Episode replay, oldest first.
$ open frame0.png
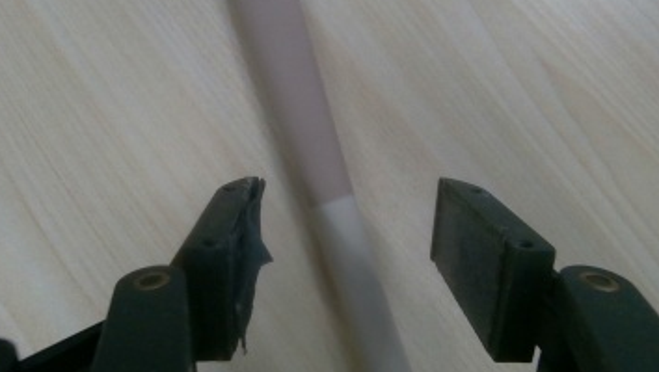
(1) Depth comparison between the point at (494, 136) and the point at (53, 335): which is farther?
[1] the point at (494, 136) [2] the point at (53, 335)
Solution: 1
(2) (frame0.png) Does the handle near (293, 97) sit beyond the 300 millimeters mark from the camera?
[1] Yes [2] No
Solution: 2
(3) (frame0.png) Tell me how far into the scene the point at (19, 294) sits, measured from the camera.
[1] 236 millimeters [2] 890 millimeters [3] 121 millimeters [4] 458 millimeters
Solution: 3
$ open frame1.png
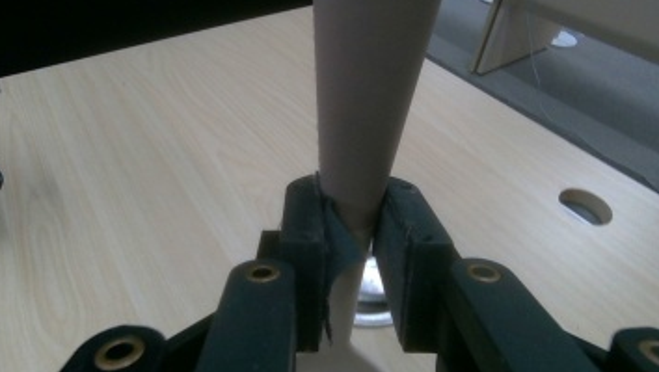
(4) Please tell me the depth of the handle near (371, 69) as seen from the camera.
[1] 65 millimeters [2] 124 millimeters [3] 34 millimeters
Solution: 1
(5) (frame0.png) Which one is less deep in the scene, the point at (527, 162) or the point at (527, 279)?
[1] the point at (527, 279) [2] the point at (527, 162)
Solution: 1
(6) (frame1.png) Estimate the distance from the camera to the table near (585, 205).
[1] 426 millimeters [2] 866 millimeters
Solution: 1
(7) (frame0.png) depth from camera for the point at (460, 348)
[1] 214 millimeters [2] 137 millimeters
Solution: 2
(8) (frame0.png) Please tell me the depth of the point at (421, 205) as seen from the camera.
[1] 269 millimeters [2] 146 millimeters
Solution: 2
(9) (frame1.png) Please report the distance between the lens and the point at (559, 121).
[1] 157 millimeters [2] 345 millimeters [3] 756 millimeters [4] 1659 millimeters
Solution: 4
